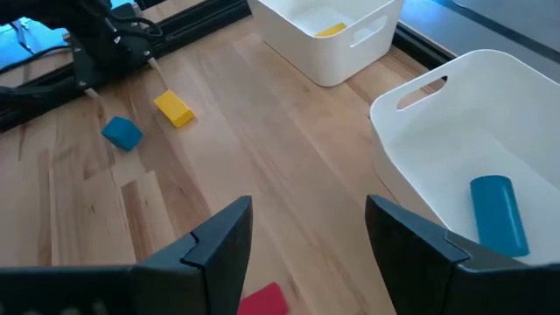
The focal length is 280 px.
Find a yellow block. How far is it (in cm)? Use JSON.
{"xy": [171, 105], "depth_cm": 39.0}
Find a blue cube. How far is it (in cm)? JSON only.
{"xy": [121, 132], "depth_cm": 35.8}
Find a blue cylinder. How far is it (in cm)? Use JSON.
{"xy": [496, 211], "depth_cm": 23.4}
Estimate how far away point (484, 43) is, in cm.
156.1
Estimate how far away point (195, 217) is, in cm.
30.7
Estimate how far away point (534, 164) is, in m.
0.265
